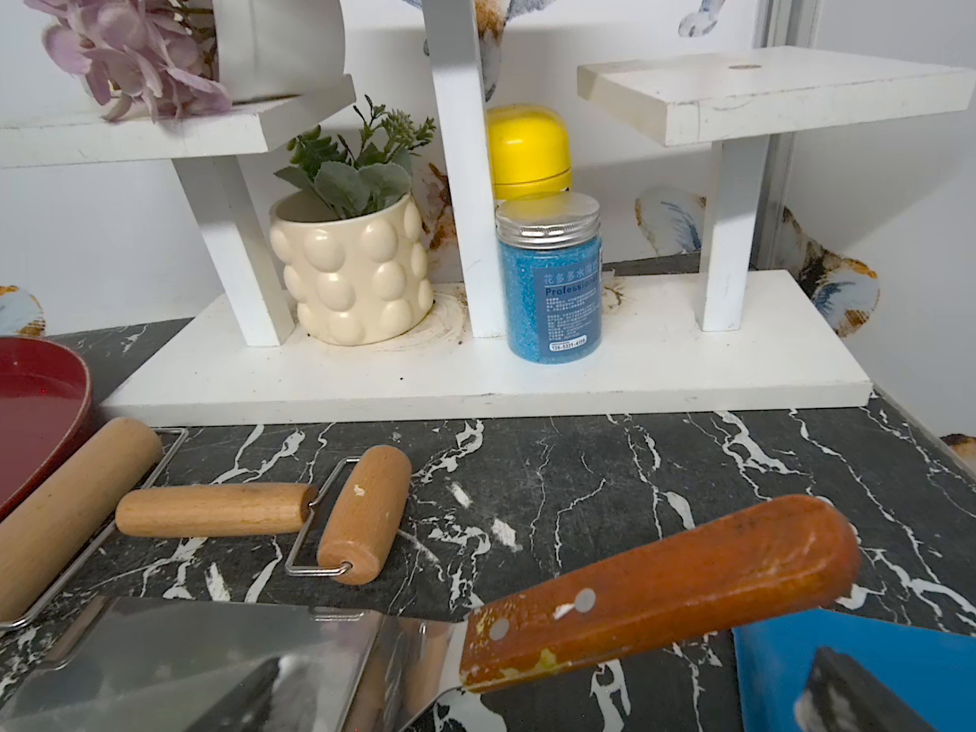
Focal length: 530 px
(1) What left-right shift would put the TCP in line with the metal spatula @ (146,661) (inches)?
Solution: Left by 6.7 inches.
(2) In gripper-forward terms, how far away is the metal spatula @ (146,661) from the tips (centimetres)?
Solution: Approx. 8.3 centimetres.
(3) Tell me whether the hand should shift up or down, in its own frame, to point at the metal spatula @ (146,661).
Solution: Down.
